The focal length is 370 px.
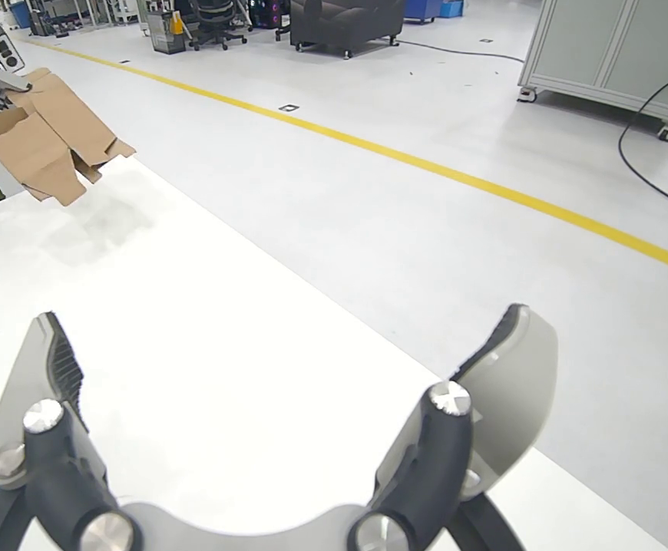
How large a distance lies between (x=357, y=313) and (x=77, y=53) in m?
3.049

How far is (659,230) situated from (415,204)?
1035 millimetres

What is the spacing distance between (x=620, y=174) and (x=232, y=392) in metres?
2.400

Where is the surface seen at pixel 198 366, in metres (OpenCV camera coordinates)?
(-0.145, 0.097, 0.375)

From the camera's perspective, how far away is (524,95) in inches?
107.01

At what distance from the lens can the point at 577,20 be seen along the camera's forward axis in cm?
234.4

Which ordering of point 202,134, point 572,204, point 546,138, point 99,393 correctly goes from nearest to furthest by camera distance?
point 99,393 → point 572,204 → point 202,134 → point 546,138

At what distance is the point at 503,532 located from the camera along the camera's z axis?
0.078m

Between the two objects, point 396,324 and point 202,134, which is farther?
point 202,134

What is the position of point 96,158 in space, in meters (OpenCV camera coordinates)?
(-0.338, -0.172, 0.474)

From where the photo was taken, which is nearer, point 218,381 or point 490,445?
point 490,445

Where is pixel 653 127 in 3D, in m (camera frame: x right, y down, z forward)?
(2.084, -0.969, 2.578)

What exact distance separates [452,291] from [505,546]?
1.337 meters

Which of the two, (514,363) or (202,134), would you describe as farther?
(202,134)

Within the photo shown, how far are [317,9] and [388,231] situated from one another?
1832 mm

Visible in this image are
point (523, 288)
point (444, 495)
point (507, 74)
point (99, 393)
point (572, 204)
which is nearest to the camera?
point (444, 495)

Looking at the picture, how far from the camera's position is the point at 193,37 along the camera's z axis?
2.437 m

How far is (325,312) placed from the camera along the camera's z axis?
1.426ft

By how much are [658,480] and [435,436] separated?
48.53 inches

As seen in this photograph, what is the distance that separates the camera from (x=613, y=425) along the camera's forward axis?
1027mm

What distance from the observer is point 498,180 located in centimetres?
192.7

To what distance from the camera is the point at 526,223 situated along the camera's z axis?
1683 millimetres

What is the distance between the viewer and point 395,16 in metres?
2.797
